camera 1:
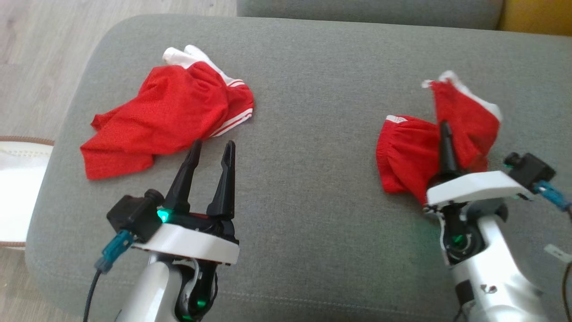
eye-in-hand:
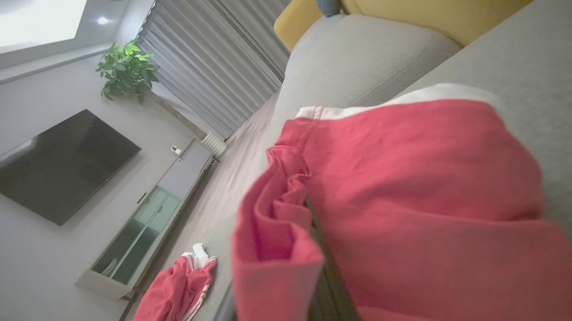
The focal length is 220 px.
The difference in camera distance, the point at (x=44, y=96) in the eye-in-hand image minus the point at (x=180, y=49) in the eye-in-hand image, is -1.11 m.
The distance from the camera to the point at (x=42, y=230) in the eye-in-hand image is 1.71 m.
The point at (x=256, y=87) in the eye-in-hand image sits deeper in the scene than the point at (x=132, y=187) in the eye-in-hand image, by 1.10 m.
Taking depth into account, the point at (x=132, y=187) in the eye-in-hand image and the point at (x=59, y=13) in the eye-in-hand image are 1.92 m apart.
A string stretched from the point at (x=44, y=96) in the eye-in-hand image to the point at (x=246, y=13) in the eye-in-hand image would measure 2.58 m.
